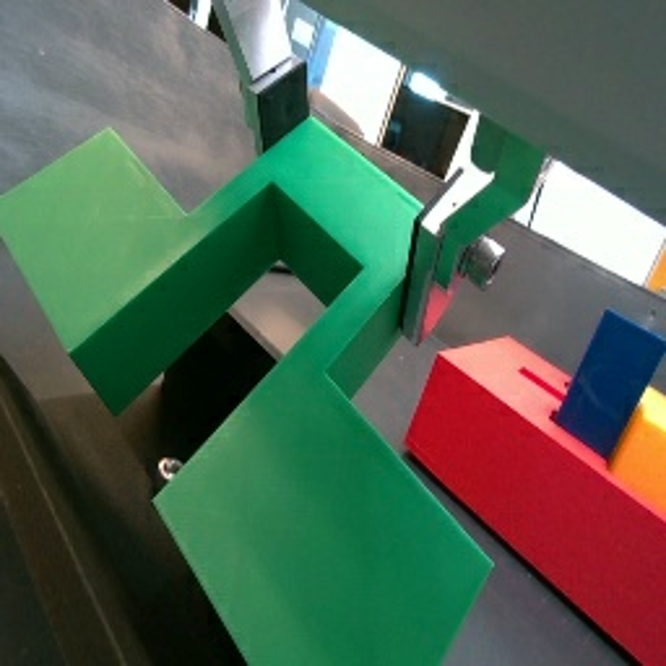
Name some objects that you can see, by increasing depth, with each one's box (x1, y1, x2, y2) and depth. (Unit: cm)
yellow block: [609, 388, 666, 513], 19.9 cm
blue block: [554, 310, 666, 458], 21.6 cm
red box: [406, 338, 666, 663], 22.5 cm
yellow block: [645, 247, 666, 294], 47.3 cm

